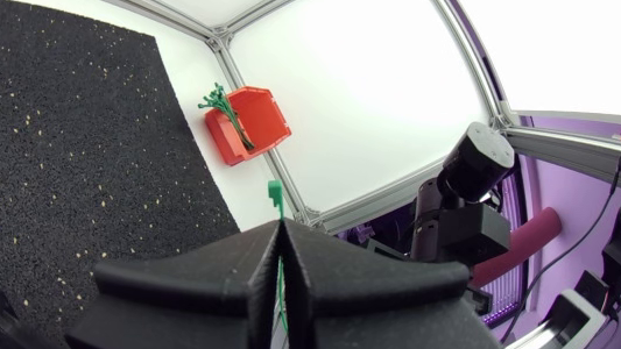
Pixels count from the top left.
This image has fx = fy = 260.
* **camera range to the surface at column 393, row 64 (cm):** 75
* **the surface at column 77, row 139 observed depth (cm):** 21
* **red box pixel:** column 248, row 122
